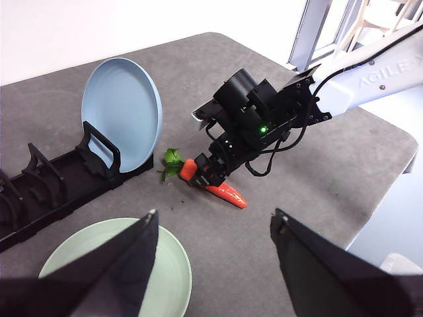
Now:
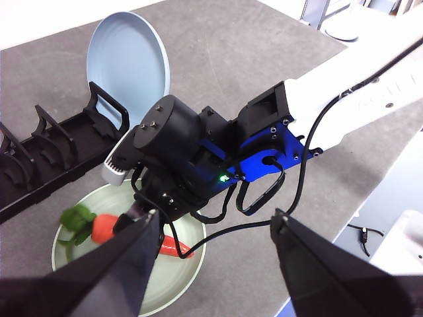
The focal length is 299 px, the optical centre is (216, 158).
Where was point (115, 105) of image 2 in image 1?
[107, 145]
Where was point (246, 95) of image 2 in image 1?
hidden
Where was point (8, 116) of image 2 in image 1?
[0, 152]
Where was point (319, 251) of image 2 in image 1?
on the gripper
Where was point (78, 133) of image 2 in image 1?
[69, 171]
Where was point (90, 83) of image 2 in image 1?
[84, 122]
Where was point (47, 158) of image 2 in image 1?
[35, 195]
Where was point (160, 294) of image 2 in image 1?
out of view
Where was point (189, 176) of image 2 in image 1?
moved
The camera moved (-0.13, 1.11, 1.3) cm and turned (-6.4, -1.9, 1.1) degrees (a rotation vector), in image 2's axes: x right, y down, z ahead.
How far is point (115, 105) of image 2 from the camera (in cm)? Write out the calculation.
Match in image 1: (107, 145)
Lens distortion: small
Corrected for the turn = (107, 145) rotated by (6.4, 1.9, -1.1) degrees = (116, 114)
Parallax in y = 114 − 105 = 9 px, too small to triangulate
Depth ≈ 50.5 cm
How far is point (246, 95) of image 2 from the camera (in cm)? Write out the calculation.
Match in image 1: hidden, so can't triangulate
Depth ≈ 66.4 cm
